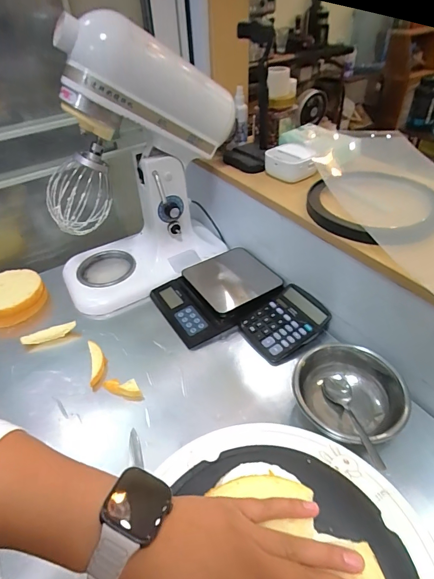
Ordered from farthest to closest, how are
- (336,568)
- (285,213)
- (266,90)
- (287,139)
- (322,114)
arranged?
(322,114), (287,139), (266,90), (285,213), (336,568)

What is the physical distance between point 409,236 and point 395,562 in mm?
433

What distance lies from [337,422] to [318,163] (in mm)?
483

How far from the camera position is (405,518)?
1.079 ft

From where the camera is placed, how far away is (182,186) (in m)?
0.74

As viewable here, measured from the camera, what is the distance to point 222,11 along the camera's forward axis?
638mm

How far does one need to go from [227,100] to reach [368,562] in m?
0.69

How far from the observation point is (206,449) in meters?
0.38

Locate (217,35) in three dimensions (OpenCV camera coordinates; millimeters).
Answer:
(1, -482, 675)

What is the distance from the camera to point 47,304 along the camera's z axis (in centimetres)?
78.7

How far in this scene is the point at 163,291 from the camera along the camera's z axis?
771 mm

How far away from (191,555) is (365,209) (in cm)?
58.1

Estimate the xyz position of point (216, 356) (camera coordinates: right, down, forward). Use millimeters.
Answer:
(-2, 124, 661)

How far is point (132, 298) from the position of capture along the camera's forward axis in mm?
772

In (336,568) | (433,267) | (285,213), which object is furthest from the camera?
(285,213)

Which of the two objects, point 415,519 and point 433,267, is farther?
point 433,267

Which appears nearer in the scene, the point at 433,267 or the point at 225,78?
the point at 433,267

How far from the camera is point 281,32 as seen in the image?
1.77m

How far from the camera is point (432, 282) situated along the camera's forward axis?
561mm

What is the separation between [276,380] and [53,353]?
0.43 meters

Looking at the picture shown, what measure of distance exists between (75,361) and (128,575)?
49.4 cm

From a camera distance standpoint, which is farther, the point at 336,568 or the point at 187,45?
the point at 187,45

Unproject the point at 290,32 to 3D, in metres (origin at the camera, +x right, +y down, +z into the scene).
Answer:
(0.380, -1.321, 1.830)
